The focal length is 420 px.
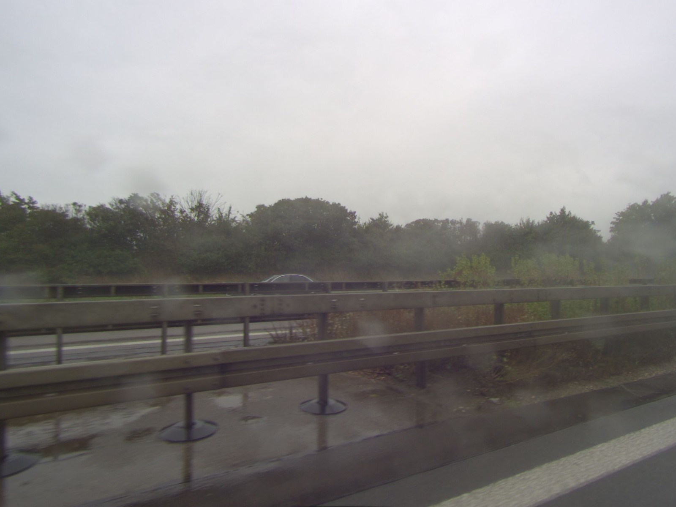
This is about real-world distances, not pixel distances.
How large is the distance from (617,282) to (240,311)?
7.14 m

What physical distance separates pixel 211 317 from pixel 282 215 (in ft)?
93.9

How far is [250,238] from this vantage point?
29960 millimetres

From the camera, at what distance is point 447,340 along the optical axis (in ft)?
15.3

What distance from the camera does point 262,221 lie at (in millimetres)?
31176

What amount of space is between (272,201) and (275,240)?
159 inches

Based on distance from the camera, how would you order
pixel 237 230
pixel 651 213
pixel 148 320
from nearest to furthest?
pixel 148 320, pixel 237 230, pixel 651 213

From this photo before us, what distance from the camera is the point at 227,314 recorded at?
3.65 m

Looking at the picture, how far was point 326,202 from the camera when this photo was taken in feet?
114

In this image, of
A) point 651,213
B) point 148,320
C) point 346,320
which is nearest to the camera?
point 148,320

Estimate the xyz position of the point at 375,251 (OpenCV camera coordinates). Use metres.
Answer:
(3.15, -0.17, 35.03)

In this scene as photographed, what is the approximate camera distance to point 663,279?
8.39 m

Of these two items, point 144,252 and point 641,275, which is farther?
point 144,252

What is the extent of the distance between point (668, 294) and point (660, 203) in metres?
69.3

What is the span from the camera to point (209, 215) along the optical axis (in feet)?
104

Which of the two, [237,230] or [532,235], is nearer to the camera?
[237,230]

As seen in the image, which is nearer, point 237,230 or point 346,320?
point 346,320

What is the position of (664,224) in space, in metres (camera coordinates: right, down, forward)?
(49.13, -4.16, 61.82)

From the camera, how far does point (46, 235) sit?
2466 centimetres

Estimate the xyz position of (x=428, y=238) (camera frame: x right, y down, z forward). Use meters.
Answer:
(8.71, -1.40, 39.78)

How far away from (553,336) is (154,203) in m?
28.7

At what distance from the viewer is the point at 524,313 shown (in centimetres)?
599

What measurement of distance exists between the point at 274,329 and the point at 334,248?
25.8m
